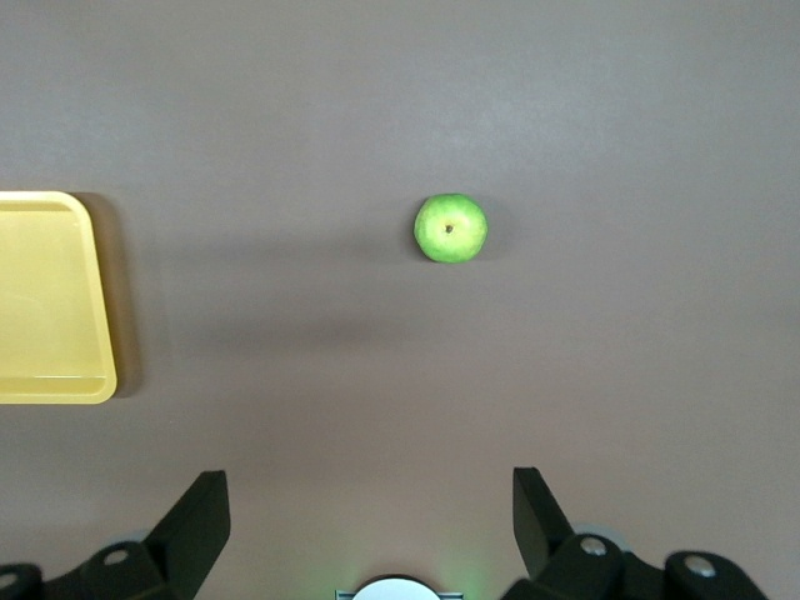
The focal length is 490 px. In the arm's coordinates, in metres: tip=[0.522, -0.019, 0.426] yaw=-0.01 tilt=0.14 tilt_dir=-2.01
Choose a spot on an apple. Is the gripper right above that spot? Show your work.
Apple: pixel (451, 228)
Spot straight below the gripper: (410, 266)
Error right in the image ≈ 0.045 m
Error up in the image ≈ 0.051 m
Image right, in the arm's axes = (cos(yaw), sin(yaw)) = (cos(-0.01), sin(-0.01)) = (1.000, -0.010)
Image up, in the arm's axes = (-sin(yaw), cos(yaw)) = (0.010, 1.000)
Move = error right × image right + error up × image up = 0.045 × (1.000, -0.010) + 0.051 × (0.010, 1.000) = (0.046, 0.051) m
Goal = tip + move = (0.522, -0.019) + (0.046, 0.051) = (0.568, 0.032) m
Distance to move = √(0.046² + 0.051²) = 0.069 m
Lined up (within 0.02 m)? 0.069 ≥ 0.02, so no
